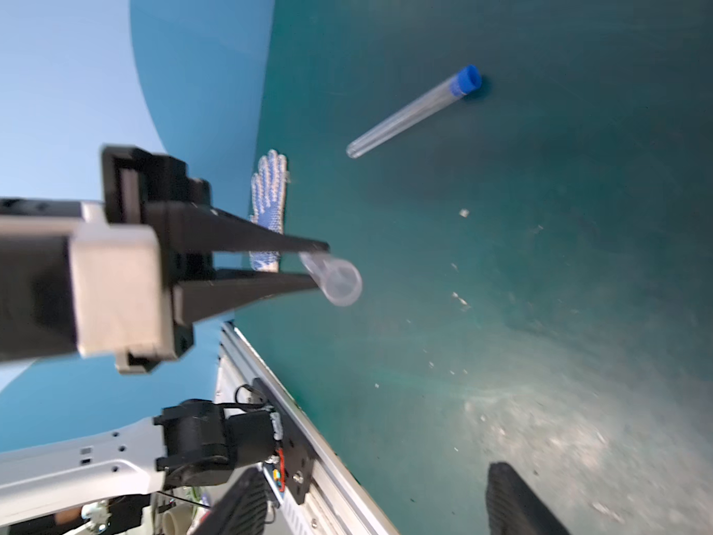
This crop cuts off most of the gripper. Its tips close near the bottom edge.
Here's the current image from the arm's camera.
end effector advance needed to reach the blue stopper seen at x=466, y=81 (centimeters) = 22.6
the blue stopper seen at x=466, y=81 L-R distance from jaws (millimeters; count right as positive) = 68
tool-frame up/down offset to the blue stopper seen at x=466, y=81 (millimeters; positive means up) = 101
